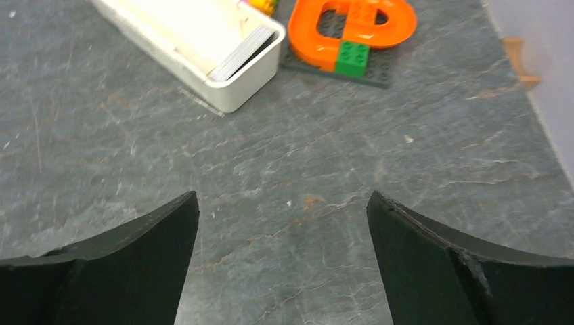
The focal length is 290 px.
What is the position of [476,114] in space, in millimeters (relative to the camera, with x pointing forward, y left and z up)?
(322, -212, 55)

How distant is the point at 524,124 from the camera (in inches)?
12.41

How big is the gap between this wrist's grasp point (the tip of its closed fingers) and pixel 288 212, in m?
0.132

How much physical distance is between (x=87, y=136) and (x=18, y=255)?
0.127 metres

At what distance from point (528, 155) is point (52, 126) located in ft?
1.679

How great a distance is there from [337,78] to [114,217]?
0.908 feet

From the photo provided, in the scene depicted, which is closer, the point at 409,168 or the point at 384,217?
the point at 384,217

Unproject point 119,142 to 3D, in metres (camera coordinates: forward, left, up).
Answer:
(0.311, 0.178, 0.022)

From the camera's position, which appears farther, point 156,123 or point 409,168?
point 156,123

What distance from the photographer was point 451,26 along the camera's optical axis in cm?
37.5

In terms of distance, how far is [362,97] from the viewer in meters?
0.331

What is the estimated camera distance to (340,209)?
0.279 metres

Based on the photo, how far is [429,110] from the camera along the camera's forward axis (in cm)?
32.4

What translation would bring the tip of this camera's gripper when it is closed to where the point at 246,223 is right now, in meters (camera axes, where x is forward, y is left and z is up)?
(0.125, 0.035, -0.039)

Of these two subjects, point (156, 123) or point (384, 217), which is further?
point (156, 123)

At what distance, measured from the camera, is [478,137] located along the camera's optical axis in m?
0.310

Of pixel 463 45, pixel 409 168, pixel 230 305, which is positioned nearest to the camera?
pixel 230 305

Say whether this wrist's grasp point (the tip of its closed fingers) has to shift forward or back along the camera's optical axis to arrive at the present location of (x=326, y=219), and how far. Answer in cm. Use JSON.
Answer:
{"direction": "forward", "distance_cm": 12.6}

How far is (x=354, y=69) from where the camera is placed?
32.0 cm

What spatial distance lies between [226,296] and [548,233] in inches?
11.76

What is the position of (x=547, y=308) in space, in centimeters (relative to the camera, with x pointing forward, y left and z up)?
(5.1, -4.6, -2.6)

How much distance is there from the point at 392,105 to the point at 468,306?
0.943 ft

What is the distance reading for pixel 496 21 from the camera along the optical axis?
423 millimetres

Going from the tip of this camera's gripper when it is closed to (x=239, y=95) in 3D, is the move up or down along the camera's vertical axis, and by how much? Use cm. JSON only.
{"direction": "up", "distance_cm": 8.7}

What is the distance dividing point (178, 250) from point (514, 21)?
50.9 centimetres

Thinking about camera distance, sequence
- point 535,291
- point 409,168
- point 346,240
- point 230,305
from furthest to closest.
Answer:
point 409,168 → point 346,240 → point 230,305 → point 535,291

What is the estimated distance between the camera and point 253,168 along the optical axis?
0.297m
